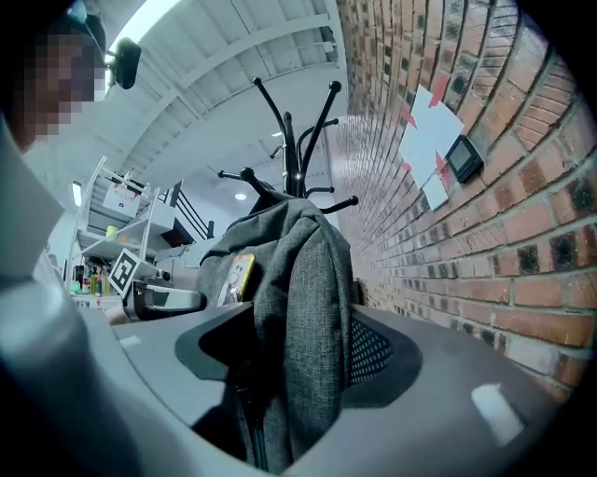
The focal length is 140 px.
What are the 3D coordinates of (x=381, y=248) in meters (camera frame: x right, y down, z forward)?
(0.631, 0.091, 0.977)

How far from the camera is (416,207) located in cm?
46.4

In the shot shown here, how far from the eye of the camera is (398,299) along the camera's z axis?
72.3cm

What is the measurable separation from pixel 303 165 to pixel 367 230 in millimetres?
1267

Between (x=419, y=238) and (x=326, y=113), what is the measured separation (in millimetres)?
573

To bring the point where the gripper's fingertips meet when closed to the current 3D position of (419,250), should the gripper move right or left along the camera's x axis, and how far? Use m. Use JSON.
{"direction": "right", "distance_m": 0.514}

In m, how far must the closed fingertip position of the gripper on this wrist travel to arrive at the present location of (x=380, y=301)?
1.36

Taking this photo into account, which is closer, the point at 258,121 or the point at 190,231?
the point at 258,121

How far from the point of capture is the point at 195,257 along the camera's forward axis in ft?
6.58

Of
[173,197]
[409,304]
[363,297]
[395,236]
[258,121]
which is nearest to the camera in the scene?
[409,304]

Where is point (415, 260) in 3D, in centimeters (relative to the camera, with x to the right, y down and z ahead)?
(52.2, 10.8, 52.2)

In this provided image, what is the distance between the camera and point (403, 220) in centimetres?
59.4

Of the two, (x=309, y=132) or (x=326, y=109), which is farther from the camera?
(x=309, y=132)

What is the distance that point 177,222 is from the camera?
3.35 meters

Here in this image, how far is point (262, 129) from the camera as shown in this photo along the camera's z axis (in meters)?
1.12

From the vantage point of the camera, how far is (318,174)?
5588 millimetres

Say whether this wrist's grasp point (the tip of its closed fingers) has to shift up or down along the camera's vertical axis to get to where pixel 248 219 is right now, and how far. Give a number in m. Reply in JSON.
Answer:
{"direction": "up", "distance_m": 0.070}

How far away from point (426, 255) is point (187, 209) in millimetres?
5220

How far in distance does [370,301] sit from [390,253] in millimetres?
969

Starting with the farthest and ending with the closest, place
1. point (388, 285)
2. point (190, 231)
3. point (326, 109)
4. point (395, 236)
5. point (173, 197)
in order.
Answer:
point (190, 231) → point (173, 197) → point (388, 285) → point (395, 236) → point (326, 109)

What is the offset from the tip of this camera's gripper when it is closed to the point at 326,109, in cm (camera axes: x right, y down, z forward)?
(5.4, -27.2, 8.6)

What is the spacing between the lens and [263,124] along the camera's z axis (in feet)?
3.54

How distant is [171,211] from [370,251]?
4.39 meters

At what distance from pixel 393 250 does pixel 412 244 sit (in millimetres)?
248

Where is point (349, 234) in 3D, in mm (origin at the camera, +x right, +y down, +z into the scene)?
(1022, -41, 2754)

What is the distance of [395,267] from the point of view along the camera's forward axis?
2.497ft

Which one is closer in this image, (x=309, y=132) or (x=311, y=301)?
(x=311, y=301)
